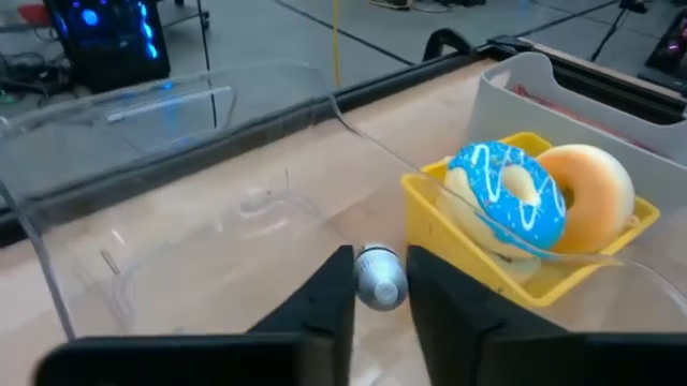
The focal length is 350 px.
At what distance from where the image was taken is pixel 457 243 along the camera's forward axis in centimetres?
20.7

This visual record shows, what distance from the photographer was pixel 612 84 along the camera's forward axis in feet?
1.754

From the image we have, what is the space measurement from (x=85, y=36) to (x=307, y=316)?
230.8cm

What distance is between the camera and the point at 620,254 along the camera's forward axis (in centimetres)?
28.6

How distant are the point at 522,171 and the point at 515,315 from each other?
0.190 m

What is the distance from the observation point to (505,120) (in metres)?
0.312

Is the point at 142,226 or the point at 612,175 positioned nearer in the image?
the point at 612,175

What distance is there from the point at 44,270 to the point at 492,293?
26.3 centimetres

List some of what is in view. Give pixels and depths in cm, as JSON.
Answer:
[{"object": "small bottle", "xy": [380, 276], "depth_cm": 9.0}, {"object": "blue-frosted doughnut", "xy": [513, 195], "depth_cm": 22.0}]

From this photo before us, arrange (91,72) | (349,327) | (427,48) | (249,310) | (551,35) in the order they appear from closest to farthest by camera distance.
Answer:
(349,327)
(249,310)
(427,48)
(91,72)
(551,35)

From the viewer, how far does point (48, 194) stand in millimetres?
240

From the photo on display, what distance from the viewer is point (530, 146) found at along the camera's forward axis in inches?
11.65

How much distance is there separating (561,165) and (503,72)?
16.1 cm

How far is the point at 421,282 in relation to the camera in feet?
0.287

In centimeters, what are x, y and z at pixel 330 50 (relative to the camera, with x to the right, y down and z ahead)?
(-12.8, -114.4, 271.5)

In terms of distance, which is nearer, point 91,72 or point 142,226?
point 142,226

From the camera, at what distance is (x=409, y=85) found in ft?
1.530

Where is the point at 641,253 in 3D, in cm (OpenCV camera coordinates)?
(24.8, 4.8, 28.9)
